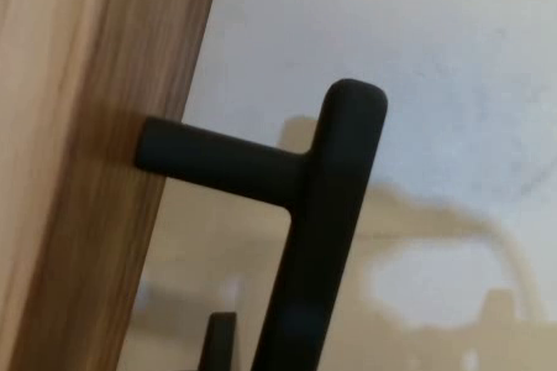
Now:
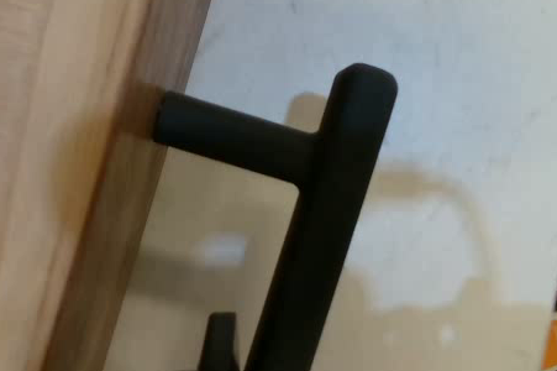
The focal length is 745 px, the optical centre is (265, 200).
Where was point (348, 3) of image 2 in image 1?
out of view
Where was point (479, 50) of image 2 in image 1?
out of view
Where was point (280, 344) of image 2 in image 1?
moved
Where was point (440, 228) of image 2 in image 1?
out of view
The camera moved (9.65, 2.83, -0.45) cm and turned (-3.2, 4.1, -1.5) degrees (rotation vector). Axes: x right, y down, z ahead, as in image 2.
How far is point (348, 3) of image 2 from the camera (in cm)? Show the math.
Same point in image 1: out of view, so can't triangulate
Depth by eye ≈ 24.8 cm
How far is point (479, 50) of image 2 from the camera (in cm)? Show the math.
Same point in image 1: out of view, so can't triangulate
Depth by eye ≈ 24.9 cm
